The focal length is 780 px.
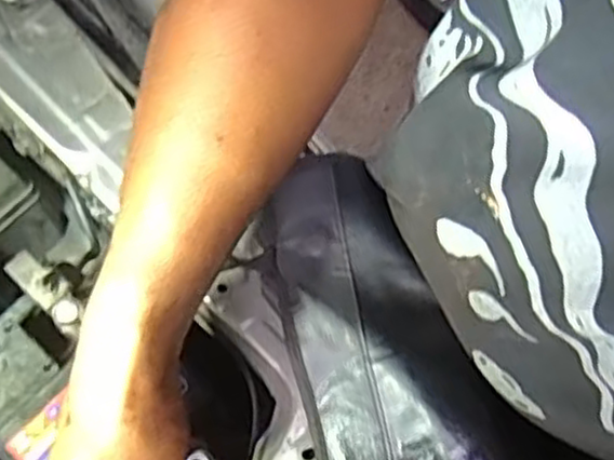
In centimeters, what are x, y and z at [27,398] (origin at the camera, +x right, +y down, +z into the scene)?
(-18.6, 11.3, 50.6)

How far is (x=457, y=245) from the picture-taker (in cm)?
37.4

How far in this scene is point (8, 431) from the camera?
0.499m

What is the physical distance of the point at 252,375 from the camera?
0.517m

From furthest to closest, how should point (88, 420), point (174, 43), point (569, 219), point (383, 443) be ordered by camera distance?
point (383, 443)
point (88, 420)
point (174, 43)
point (569, 219)

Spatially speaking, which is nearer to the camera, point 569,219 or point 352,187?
point 569,219

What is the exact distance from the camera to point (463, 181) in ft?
1.198

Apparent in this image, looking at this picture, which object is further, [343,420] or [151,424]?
[343,420]

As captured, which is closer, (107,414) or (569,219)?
(569,219)

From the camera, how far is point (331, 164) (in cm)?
46.8

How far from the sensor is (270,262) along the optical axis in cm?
46.9

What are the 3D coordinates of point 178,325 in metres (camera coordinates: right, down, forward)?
(-0.064, 0.048, 0.387)

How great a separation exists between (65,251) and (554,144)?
1.613 ft

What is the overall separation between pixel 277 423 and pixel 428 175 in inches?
7.73

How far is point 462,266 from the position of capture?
1.234 feet

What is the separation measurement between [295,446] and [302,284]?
0.101m

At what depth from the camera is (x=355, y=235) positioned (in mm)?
463

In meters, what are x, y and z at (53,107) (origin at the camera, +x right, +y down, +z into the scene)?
(-0.172, -0.082, 0.538)

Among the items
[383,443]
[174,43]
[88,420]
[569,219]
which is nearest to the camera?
[569,219]

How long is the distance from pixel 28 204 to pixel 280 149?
30.6cm

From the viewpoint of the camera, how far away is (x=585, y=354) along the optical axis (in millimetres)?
325

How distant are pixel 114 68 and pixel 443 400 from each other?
0.288m

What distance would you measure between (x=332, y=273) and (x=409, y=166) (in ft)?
0.287
